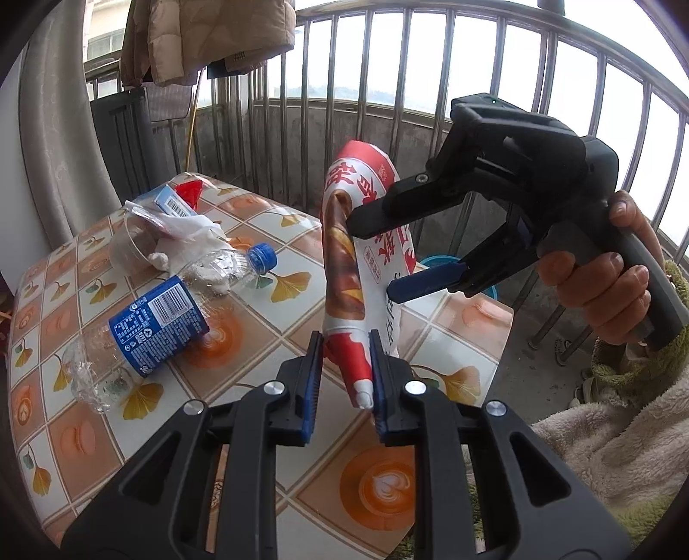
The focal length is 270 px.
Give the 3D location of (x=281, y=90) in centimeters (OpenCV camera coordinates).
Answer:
(-29.4, -84.4, 97.2)

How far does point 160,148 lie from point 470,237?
1719mm

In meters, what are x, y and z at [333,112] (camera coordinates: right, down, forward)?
(-0.046, -0.637, 0.898)

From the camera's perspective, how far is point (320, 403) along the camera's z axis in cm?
18.5

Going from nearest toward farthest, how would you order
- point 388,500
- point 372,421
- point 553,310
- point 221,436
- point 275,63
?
point 221,436 < point 388,500 < point 372,421 < point 553,310 < point 275,63

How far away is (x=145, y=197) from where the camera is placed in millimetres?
275

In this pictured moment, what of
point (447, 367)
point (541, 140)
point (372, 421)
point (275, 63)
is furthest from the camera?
point (275, 63)

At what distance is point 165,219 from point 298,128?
101.0cm

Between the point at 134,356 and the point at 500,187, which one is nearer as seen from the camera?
the point at 500,187

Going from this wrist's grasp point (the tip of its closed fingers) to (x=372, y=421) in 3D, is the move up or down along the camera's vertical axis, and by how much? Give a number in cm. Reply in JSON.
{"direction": "down", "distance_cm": 7.5}

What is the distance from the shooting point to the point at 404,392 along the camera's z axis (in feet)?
0.250

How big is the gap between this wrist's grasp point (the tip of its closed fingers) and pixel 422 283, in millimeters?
81

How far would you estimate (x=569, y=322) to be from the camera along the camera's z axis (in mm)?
761

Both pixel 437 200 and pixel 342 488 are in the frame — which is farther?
pixel 342 488

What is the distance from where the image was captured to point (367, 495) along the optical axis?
0.130 m

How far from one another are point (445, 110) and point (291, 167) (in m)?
0.820

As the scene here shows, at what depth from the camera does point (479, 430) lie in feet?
0.204

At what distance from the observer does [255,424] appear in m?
0.061

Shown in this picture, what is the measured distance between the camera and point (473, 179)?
10.6cm

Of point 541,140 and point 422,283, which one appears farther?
point 422,283

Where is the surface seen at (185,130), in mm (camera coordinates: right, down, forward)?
(-990, -891, 1240)

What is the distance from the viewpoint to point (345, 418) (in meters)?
0.176

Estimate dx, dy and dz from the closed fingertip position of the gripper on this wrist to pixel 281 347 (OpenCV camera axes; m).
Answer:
(-0.056, 0.030, 0.091)

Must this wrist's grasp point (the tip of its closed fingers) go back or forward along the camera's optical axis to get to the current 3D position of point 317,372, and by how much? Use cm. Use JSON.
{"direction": "back", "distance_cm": 3.9}

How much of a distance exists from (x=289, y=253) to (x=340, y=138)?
916 millimetres

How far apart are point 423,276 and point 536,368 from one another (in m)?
0.889

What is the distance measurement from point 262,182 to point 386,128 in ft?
2.792
